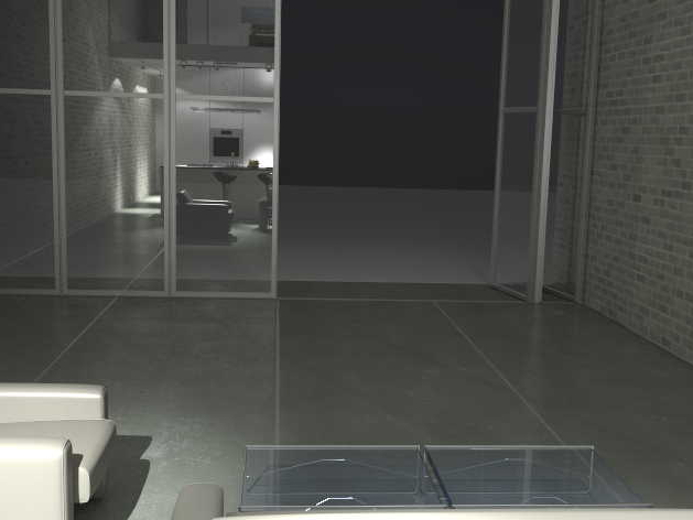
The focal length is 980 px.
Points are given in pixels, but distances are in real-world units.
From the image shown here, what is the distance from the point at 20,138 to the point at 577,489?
7366 mm

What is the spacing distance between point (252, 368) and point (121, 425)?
1586 mm

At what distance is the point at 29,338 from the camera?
789cm

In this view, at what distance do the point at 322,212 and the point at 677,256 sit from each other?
1384cm

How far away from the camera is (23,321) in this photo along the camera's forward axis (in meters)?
8.60

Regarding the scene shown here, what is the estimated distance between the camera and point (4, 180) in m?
9.76

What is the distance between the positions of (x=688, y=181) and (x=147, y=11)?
5334 mm

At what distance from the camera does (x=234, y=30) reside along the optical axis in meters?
9.73

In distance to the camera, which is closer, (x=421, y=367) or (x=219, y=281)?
(x=421, y=367)

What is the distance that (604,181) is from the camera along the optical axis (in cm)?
977

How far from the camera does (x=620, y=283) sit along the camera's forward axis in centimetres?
922

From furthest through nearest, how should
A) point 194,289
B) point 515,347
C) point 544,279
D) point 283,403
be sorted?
point 544,279, point 194,289, point 515,347, point 283,403

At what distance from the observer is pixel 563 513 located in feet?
8.48

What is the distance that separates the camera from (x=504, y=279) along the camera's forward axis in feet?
35.8

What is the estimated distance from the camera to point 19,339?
7.85m

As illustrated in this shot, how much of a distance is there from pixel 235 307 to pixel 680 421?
4.75 meters

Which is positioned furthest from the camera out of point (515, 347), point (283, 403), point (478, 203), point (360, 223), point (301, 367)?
point (478, 203)

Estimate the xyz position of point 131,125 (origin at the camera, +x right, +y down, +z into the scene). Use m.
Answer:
(-2.12, -1.33, 9.78)

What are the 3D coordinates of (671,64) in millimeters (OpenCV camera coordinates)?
(2716, -1631, 8173)

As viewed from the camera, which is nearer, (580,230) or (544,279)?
(580,230)

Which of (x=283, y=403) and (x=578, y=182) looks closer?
(x=283, y=403)

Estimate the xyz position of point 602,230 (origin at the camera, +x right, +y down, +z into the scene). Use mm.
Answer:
(2576, -292, 9804)

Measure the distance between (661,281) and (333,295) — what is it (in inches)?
140
